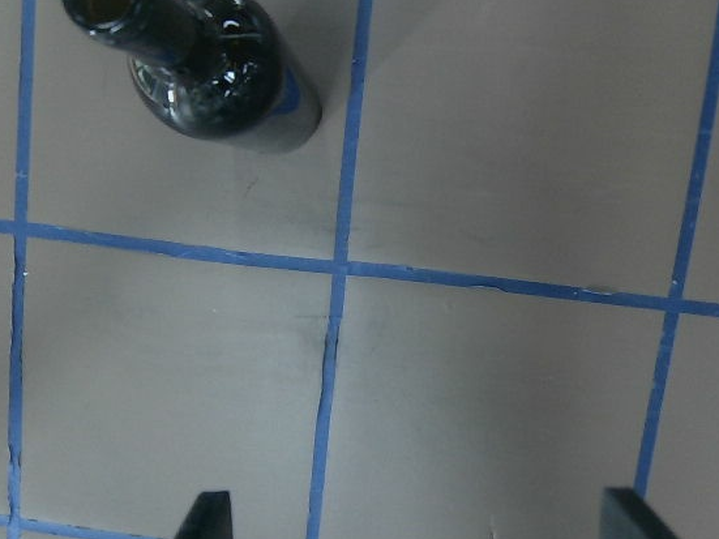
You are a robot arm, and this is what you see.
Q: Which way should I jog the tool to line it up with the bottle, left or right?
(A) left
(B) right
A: (A) left
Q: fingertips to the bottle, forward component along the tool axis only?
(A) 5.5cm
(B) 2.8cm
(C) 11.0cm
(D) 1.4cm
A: (C) 11.0cm
